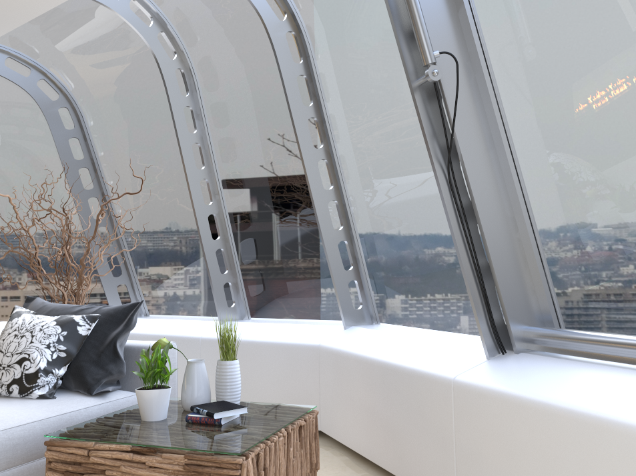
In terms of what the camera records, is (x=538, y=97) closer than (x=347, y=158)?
Yes

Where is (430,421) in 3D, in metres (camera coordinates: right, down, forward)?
(0.52, 0.86, 2.76)

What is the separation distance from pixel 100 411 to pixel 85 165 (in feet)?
10.3

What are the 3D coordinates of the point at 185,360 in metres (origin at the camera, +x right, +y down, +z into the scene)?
(-1.08, 1.00, 4.80)

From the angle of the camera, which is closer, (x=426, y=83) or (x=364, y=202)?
(x=426, y=83)

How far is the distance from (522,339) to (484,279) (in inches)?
12.4

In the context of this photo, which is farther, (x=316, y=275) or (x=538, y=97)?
(x=316, y=275)

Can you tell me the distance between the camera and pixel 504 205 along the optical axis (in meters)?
2.67

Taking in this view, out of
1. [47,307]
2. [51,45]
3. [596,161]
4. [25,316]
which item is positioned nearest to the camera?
[596,161]

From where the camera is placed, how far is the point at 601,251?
2.36 metres

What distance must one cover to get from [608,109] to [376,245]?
206 centimetres

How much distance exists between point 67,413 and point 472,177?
7.73 ft

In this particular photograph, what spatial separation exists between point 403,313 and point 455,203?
4.78 feet

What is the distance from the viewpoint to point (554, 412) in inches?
81.1

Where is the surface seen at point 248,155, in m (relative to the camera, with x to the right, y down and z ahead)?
(-0.55, -0.65, 4.66)

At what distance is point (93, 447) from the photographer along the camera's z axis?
97.6 inches

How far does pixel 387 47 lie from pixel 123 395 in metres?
2.51

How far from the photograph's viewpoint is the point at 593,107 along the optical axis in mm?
2209

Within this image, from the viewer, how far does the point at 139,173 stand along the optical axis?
5439 millimetres

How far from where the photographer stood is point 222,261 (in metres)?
5.12

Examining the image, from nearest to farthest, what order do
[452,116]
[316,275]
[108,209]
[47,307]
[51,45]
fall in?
1. [452,116]
2. [47,307]
3. [316,275]
4. [51,45]
5. [108,209]

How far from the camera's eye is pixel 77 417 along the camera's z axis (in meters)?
3.11

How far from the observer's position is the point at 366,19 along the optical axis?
3.37 metres
